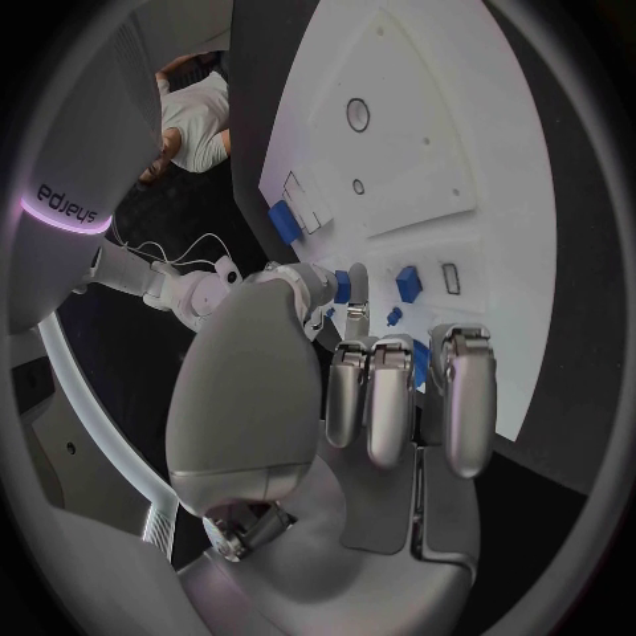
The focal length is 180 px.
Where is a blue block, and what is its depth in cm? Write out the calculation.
Position in the image: (281, 215)
Endpoints: (275, 205), (294, 239)
Span in pixels = √((294 - 275)² + (239 - 205)²) = 39 px
Real span ≈ 5.5 cm
Distance from the camera = focal length × real span / span in pixels = 180 × 5.5 / 39 = 25.4 cm
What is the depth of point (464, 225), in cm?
8.9
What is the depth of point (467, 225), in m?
0.088
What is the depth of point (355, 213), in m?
0.157
